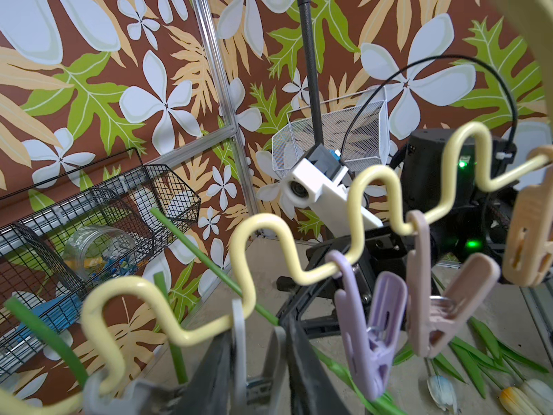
1. What is the depth value of the pale grey plastic clothespin seen at (256,392)? Round it.
9 centimeters
2. End effector frame, image vertical: up or down toward the pale grey plastic clothespin seen at (256,392)?
down
